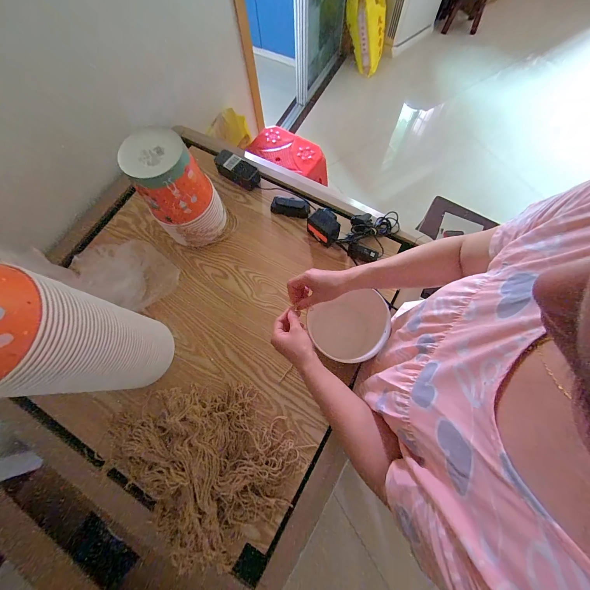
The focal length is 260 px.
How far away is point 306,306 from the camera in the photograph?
1.652 feet

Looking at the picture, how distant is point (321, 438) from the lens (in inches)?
22.19

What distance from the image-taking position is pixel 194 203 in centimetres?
58.0

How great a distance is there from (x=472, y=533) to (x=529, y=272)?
232mm

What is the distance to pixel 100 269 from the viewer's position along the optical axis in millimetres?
589

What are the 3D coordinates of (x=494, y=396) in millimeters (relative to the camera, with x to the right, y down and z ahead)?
(171, 87, 224)

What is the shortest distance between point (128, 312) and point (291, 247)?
1.338 ft

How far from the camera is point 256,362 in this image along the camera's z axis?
2.021ft

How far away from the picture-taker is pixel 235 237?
71.4 cm

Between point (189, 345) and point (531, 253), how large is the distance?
636 millimetres

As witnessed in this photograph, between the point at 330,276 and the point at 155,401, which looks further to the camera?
the point at 155,401

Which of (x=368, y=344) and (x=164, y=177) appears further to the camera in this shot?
(x=368, y=344)

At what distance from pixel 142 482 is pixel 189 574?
17.7cm

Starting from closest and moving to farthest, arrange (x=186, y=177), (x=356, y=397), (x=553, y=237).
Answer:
(x=553, y=237) → (x=356, y=397) → (x=186, y=177)

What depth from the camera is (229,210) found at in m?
0.734

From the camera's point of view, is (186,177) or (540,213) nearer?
(540,213)

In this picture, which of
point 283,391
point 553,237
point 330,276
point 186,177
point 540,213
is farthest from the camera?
point 283,391

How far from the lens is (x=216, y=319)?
0.648 meters

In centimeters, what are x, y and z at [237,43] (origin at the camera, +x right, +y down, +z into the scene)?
(-23.9, -105.0, 108.7)

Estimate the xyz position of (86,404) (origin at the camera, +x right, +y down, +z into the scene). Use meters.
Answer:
(-0.463, 0.244, 0.580)

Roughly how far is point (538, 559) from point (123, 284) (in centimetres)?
73.4

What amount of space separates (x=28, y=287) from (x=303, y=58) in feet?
7.009

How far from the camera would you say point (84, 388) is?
446 mm
